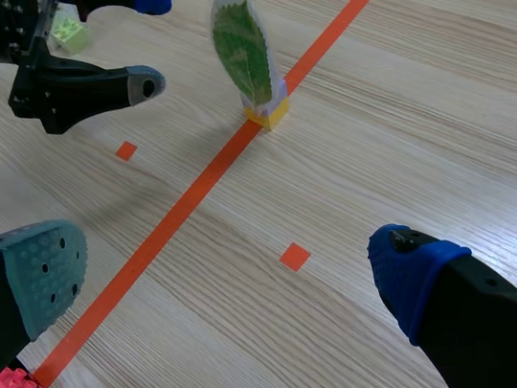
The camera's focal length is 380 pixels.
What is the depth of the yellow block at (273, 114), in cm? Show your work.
Actual size ≈ 3.8 cm
Opposite edges: (250, 120), (287, 111)
Size in pixels = sqrt((287 - 250)^2 + (120 - 111)^2) = 38 px
Distance = focal length * actual size / size in pixels = 380 * 3.8 / 38 = 38.0 cm
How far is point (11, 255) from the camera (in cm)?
8.7
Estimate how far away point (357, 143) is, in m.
0.353
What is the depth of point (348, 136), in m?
0.358
